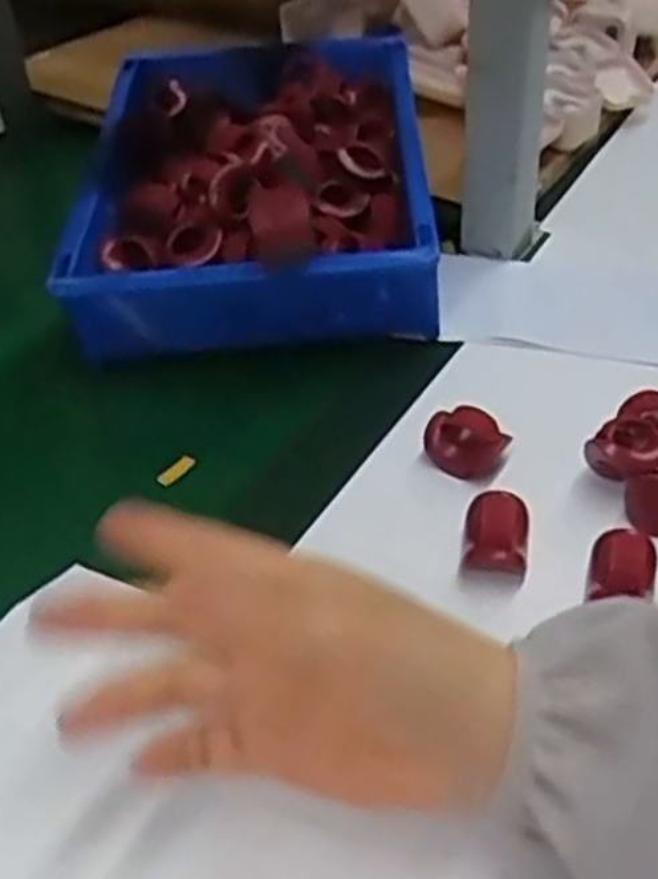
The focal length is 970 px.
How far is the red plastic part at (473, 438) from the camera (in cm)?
48.8
